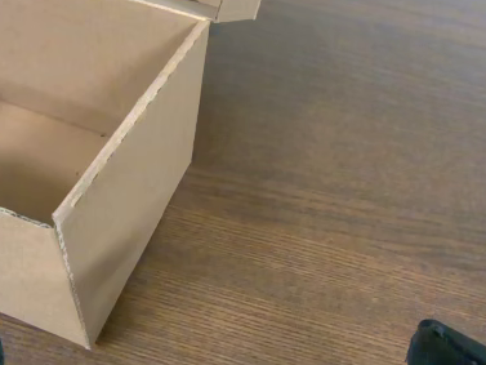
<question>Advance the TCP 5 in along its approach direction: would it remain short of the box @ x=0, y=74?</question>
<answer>yes</answer>
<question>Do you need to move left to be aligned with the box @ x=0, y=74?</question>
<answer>yes</answer>
